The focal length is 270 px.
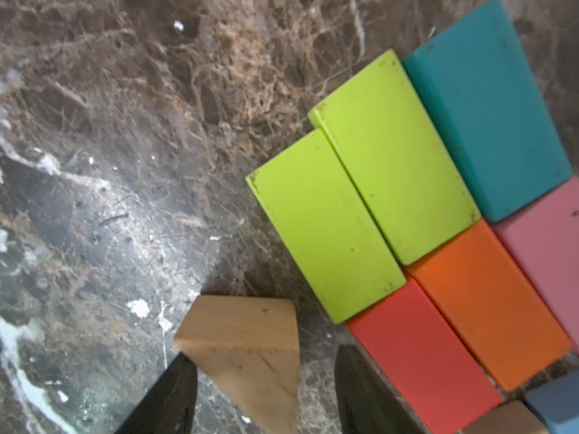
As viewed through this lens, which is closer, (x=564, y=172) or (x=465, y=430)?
(x=564, y=172)

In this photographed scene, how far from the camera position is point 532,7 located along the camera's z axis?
0.099 metres

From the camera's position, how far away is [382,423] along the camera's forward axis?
66mm

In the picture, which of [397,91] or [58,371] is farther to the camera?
[58,371]

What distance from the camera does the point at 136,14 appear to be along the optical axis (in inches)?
3.56

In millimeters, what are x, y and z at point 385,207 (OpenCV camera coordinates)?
(32, -3, 95)

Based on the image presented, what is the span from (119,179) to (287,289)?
0.259 ft

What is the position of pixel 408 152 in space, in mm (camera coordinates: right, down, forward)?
(38, -20, 91)

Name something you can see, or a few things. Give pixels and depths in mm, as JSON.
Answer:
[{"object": "coral red brick", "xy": [422, 357], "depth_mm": 107}, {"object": "pale pink brick", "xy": [573, 269], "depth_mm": 103}, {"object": "orange brick", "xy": [489, 302], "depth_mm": 104}, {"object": "teal brick", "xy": [485, 106], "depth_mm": 90}, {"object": "bare wood wedge", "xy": [246, 345], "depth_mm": 86}]

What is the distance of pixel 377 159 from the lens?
3.59 inches

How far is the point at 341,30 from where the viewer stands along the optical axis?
0.096m

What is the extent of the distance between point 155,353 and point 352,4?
0.496ft

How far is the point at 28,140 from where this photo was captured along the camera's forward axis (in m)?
0.096

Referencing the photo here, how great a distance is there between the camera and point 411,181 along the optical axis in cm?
9.3

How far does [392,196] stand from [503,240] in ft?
0.141

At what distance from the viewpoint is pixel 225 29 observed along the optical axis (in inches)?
3.68

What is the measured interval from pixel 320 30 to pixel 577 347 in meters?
0.143
